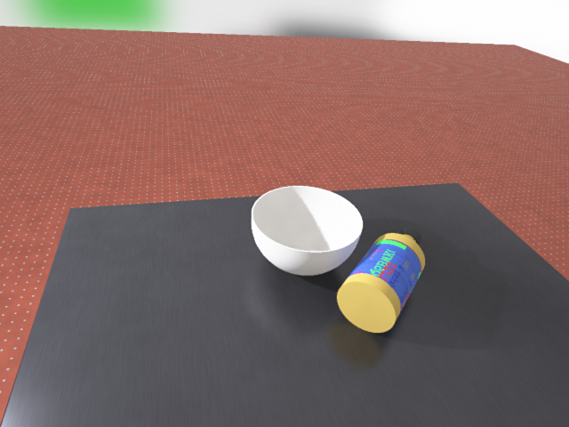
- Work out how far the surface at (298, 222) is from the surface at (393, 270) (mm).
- ~160 mm
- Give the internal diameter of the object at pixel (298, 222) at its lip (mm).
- ~127 mm
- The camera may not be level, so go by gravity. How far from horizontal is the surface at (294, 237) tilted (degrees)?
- ~37°
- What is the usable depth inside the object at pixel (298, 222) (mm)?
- ~67 mm
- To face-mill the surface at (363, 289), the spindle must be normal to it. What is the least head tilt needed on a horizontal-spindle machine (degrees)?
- ~0°
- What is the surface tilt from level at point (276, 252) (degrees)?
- ~84°
